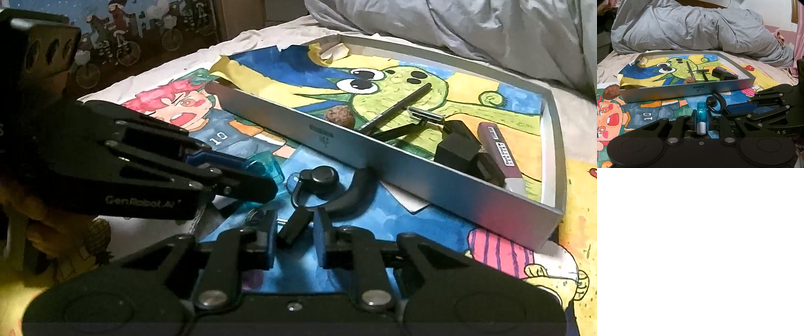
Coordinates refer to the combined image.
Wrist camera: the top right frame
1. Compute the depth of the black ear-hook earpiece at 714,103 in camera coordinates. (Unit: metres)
0.195 m
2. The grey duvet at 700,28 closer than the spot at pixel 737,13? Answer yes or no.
yes
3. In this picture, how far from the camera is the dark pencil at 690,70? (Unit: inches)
11.9 in
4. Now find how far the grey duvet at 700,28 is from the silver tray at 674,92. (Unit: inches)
17.4 in
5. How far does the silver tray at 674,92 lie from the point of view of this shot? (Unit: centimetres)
18.7 cm
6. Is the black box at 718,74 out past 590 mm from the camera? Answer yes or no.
no
